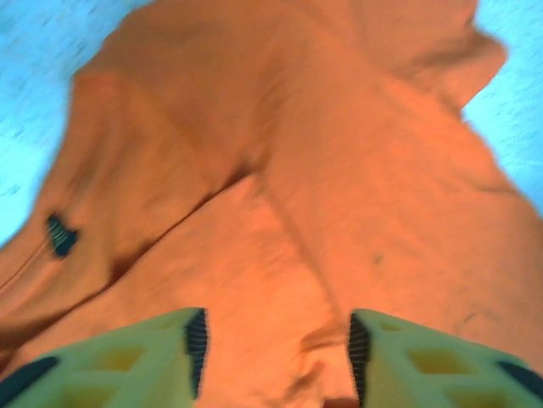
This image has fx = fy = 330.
The forward offset of the cloth @ (270, 165) from the gripper's fingertips along the gripper's axis is 126 millimeters.
In its own frame, the gripper should go toward the cloth @ (270, 165) by 4 millimeters to the left and 1 millimeter up.
